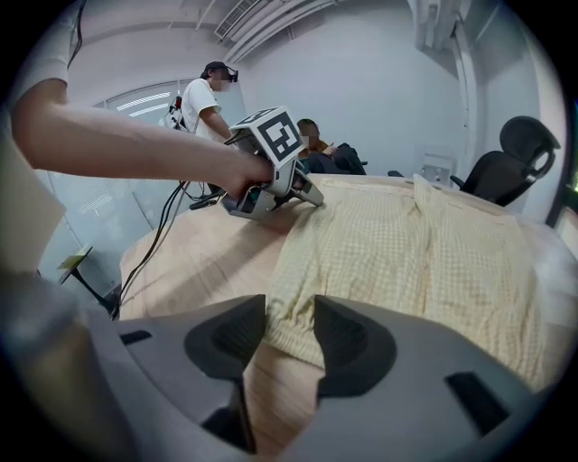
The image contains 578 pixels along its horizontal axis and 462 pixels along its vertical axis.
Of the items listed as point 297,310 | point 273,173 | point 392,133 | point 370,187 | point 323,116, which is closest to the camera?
point 297,310

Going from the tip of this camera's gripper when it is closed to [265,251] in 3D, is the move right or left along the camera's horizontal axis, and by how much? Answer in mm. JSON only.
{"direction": "left", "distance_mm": 26}

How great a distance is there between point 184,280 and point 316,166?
936 millimetres

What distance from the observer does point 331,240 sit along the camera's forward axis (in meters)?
0.186

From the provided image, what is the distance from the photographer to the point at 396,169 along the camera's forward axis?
1304 mm

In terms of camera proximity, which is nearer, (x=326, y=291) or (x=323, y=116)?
(x=326, y=291)

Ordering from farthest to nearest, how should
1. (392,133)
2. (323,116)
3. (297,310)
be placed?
1. (323,116)
2. (392,133)
3. (297,310)

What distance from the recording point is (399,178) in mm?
381

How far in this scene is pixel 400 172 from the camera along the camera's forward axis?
1290 millimetres

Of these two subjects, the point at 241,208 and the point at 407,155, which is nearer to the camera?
the point at 241,208

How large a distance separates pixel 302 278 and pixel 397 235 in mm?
152

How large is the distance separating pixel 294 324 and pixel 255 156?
0.667 ft

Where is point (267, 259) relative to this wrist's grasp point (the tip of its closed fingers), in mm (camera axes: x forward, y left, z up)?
(70, 21, 12)

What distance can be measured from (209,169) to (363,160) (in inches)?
74.89

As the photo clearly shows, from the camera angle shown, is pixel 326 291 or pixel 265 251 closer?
pixel 326 291

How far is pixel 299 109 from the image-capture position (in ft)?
5.306

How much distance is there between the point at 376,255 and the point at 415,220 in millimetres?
128

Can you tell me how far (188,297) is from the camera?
13.7 centimetres

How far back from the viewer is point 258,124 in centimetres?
13.7

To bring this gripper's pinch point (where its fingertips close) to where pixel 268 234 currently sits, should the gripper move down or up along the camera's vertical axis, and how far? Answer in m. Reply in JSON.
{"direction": "up", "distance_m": 0.044}

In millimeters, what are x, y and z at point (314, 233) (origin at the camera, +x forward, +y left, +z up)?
(207, -39, -7)

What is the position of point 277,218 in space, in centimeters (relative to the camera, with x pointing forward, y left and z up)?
(26.9, 2.3, 2.0)

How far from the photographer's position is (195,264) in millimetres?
188

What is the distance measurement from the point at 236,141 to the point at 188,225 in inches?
11.53

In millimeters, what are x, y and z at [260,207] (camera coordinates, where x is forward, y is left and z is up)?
(205, 44, 33)

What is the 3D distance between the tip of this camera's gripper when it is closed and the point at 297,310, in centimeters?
2.7

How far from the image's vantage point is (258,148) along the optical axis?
0.564ft
